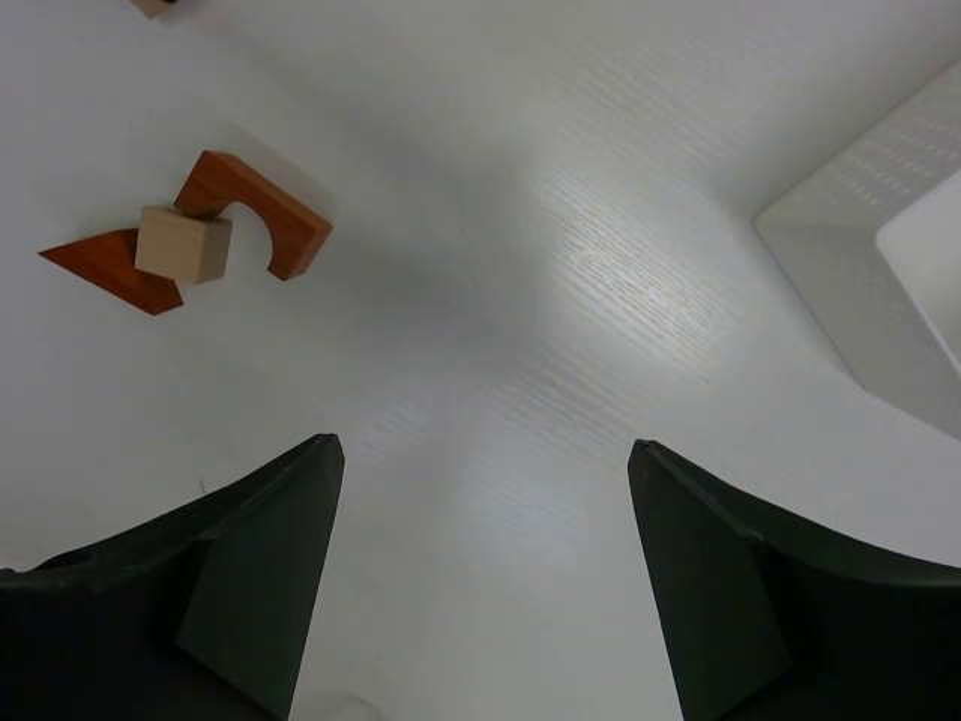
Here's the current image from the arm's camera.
Query: Would a 34 centimetres advance of the TCP along its approach vector fall short of the tan cube seen at <182, 248>?
(1) No
(2) Yes
Result: (1)
Query: Does reaching the tan cube seen at <182, 248> mean moving the hand left or right?
(1) right
(2) left
Result: (2)
